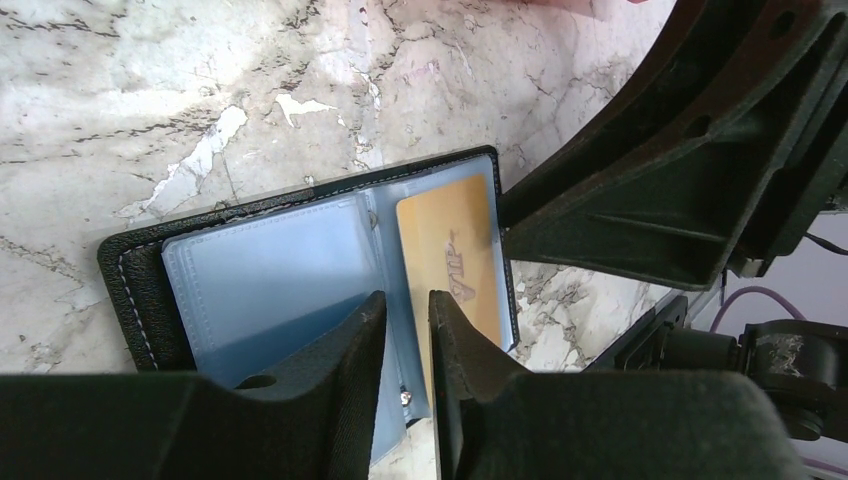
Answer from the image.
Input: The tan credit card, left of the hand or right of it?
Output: I'd say right.
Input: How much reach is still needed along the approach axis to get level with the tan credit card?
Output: 36 mm or so.
